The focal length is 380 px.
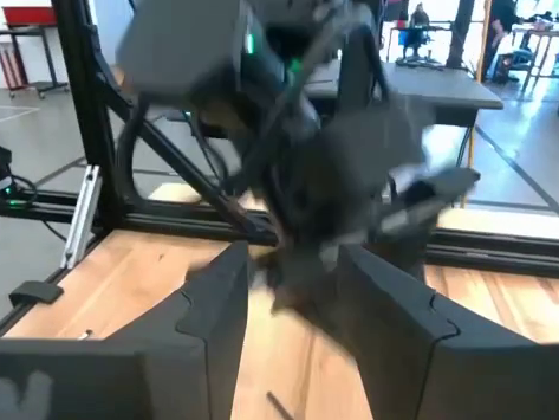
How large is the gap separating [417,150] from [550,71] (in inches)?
227.33

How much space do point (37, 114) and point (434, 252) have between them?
4729 millimetres

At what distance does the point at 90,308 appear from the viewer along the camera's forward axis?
0.44 m

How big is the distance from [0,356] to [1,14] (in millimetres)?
5927

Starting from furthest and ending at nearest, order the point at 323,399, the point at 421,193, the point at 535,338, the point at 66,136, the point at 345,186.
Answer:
the point at 66,136 > the point at 535,338 > the point at 323,399 > the point at 421,193 > the point at 345,186

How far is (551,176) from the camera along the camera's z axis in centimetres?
300.9

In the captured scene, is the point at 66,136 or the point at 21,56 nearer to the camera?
the point at 66,136

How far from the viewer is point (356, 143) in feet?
0.58

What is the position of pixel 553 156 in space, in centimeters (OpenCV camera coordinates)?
(236.9, -46.0, 339.1)

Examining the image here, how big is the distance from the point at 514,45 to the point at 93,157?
5.70 m

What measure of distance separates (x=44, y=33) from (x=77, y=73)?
513.1 cm

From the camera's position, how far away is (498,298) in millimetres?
478

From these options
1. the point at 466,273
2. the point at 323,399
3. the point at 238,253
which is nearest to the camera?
the point at 238,253

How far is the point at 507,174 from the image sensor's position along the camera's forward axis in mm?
3056

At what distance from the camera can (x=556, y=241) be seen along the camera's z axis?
1.851 ft

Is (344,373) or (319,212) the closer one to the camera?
(319,212)

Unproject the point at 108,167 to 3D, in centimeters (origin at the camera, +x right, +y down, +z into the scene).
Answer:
(-25.3, -6.3, 55.1)

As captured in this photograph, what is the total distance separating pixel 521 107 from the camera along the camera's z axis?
4881 millimetres

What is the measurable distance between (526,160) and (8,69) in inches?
228.70

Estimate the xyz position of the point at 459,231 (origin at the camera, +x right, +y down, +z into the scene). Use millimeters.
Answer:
(268, 32, 583)

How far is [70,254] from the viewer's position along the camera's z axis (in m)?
0.52

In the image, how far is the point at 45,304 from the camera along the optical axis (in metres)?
0.45

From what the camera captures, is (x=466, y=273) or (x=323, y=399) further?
(x=466, y=273)
